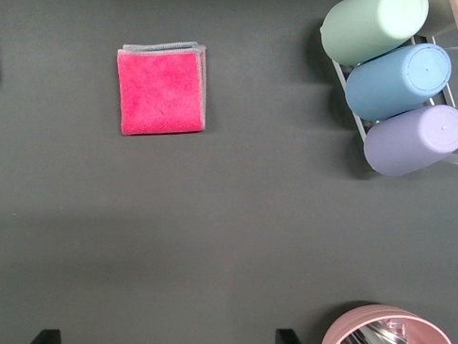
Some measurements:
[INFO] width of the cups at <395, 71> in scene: 6.7 cm
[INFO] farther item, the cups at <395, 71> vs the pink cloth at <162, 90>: the pink cloth
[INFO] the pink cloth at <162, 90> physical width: 12.0 cm
